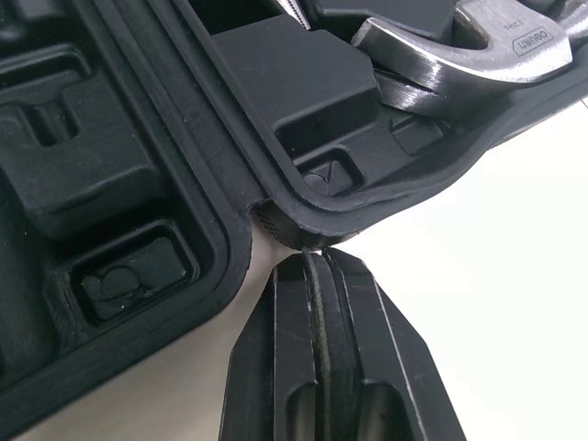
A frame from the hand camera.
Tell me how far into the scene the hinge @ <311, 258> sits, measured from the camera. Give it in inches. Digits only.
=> 3.3
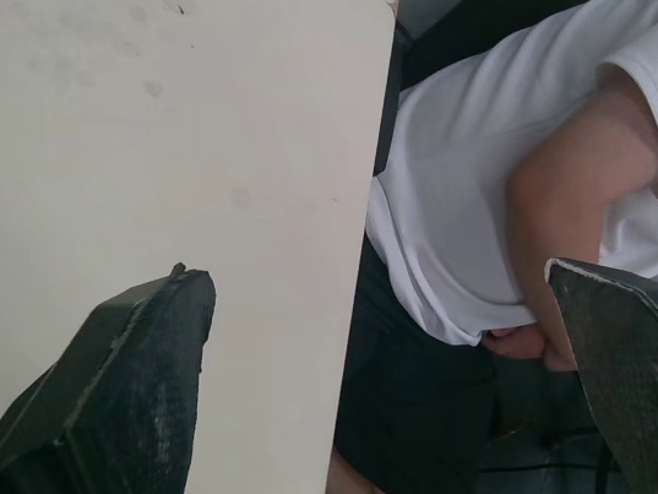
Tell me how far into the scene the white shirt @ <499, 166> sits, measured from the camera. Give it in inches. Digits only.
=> 20.3
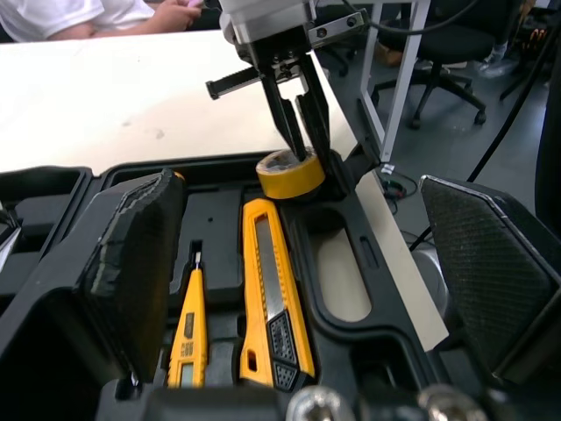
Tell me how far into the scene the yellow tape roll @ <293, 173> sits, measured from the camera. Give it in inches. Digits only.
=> 9.0
